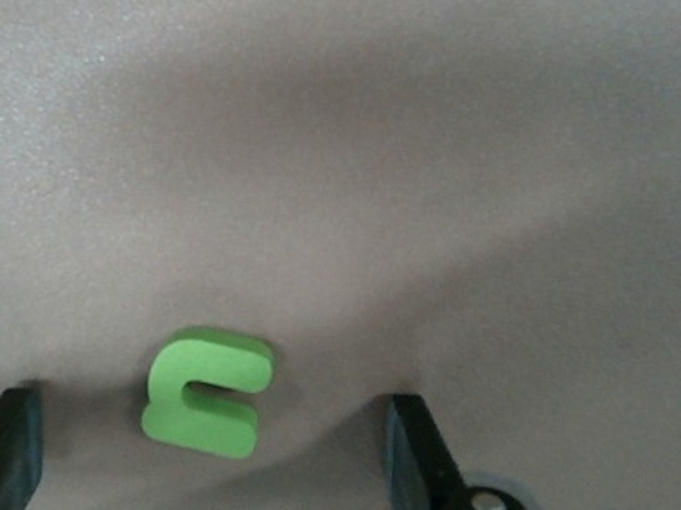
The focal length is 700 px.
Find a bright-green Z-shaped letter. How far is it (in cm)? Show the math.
Pixel: (184, 417)
Edge pixels: (193, 447), (220, 332)
Apparent size = sqrt((220 - 193)**2 + (447 - 332)**2) = 118 px
Physical size ~ 2.4 cm
Depth = focal length * physical size / apparent size = 700 * 2.4 / 118 = 14.2 cm
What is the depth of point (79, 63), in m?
0.14
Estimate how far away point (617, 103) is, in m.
0.14
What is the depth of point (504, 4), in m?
0.14
